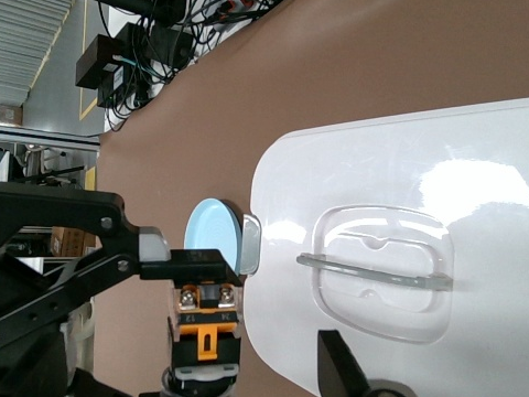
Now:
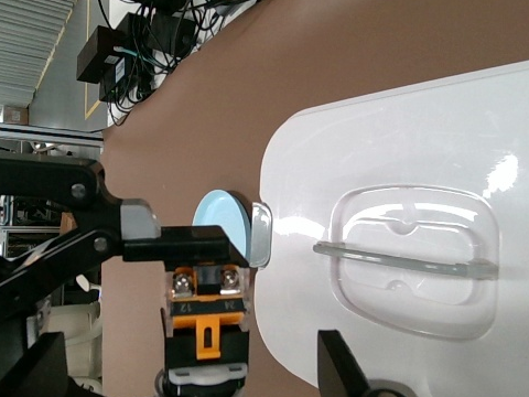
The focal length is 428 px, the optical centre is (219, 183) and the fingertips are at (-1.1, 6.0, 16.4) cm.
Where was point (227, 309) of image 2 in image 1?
[223, 319]
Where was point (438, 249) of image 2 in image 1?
[404, 263]
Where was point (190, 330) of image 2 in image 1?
[193, 336]
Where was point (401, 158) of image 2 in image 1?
[375, 181]
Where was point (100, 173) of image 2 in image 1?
[122, 207]
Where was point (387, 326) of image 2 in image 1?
[359, 330]
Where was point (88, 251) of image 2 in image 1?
[113, 271]
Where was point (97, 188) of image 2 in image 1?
[121, 220]
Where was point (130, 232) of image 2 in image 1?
[146, 255]
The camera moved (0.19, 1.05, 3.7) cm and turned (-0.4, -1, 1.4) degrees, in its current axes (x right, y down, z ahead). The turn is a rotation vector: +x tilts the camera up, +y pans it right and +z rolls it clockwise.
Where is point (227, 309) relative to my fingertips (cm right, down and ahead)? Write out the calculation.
In image 1: (223, 319)
Lens distortion: small
Corrected for the turn = (223, 319) rotated by (0.4, 1, -1.4) degrees = (234, 316)
Parallax in x = 234 - 227 = 7 px, too small to triangulate
Estimated depth ~ 15.5 cm
Right of the camera = (x - centre x) * depth / focal length = (227 - 219) * 15.5 / 428 = 0.3 cm
Down from the camera = (y - centre y) * depth / focal length = (309 - 183) * 15.5 / 428 = 4.6 cm
From the fingertips = (right, down, depth) - fingertips = (0.3, 4.6, 15.5) - (-1.1, 6.0, 16.4) = (1.4, -1.4, -0.9) cm
Between the fingers? maybe
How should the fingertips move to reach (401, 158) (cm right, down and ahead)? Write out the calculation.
In image 1: (375, 181)
Lens distortion: small
Corrected for the turn = (375, 181) rotated by (0.4, 1, -1.4) degrees = (383, 174)
Parallax in x = 383 - 401 = -18 px
Pixels from centre = 383 - 219 = 164 px
Depth = (focal length * move right - pixels from centre * move ahead) / parallax = (428 * 0.19 - 164 * 3.7) / (-18) = (81.32 - 606.8) / (-18) = -525.48 / (-18) = 29.2 cm
Right of the camera = (x - centre x) * depth / focal length = (401 - 219) * 29.2 / 428 = 12.4 cm
Down from the camera = (y - centre y) * depth / focal length = (158 - 183) * 29.2 / 428 = -1.7 cm
From the fingertips = (right, down, depth) - fingertips = (12.4, -1.7, 29.2) - (-1.1, 6.0, 16.4) = (13.5, -7.7, 12.8) cm
Between the fingers? no
